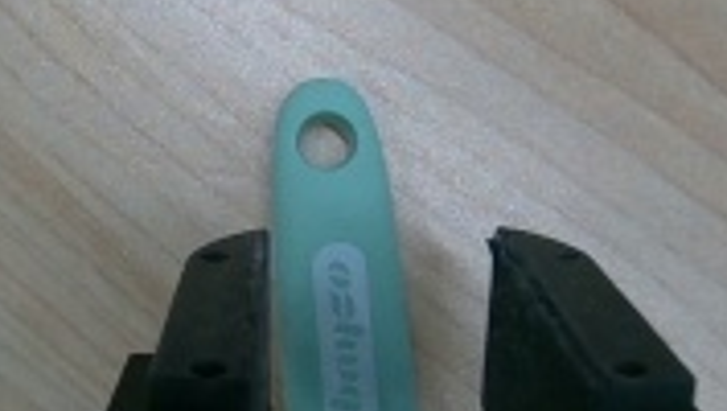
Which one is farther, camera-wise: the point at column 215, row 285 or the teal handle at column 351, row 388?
the teal handle at column 351, row 388
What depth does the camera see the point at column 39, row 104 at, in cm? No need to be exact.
12 cm
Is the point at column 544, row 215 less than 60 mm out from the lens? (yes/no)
no
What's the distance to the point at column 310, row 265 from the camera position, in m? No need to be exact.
0.12 m
